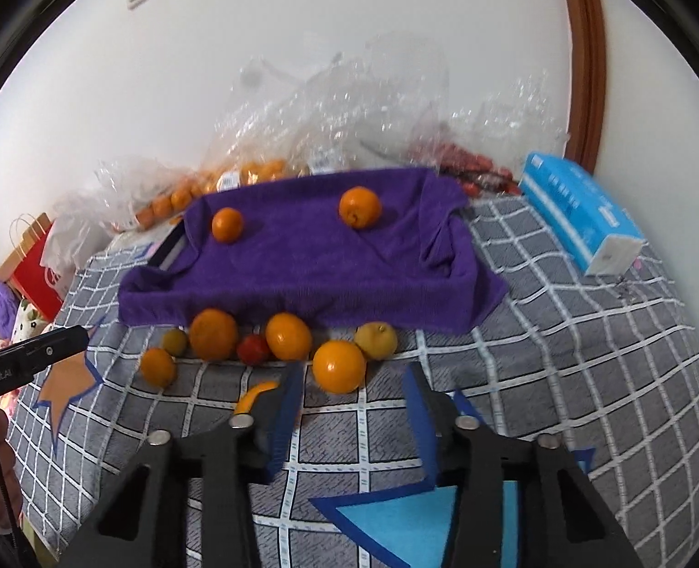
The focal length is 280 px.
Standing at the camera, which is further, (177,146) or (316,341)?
(177,146)

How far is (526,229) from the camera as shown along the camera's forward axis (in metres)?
0.254

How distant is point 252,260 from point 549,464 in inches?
11.36

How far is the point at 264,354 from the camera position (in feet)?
0.624

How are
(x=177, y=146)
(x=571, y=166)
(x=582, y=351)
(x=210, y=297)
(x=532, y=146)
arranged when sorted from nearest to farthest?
1. (x=582, y=351)
2. (x=210, y=297)
3. (x=571, y=166)
4. (x=532, y=146)
5. (x=177, y=146)

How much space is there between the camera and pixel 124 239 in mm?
407

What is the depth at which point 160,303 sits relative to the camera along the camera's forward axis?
0.219 metres

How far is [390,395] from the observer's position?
0.165 m

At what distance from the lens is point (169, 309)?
0.222 meters

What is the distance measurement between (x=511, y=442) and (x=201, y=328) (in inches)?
8.02

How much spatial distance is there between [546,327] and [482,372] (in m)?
0.069

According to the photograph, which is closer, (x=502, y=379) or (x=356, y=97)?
(x=502, y=379)

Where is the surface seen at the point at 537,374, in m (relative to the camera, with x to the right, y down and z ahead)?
(0.123, 0.057, 0.148)

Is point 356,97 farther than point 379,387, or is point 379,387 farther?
point 356,97

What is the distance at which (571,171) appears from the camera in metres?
0.228

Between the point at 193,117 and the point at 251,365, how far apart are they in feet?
1.617

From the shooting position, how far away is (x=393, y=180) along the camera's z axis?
0.323 m

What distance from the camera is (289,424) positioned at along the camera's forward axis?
8.5 cm

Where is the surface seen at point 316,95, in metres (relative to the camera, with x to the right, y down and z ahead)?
(-0.049, -0.276, 0.346)

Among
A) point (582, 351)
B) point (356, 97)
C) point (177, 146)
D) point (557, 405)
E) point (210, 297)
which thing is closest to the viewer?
point (557, 405)

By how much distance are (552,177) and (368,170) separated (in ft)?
0.716

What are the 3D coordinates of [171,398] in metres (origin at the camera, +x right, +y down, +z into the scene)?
(-0.143, 0.089, 0.178)

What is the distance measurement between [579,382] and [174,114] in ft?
2.263
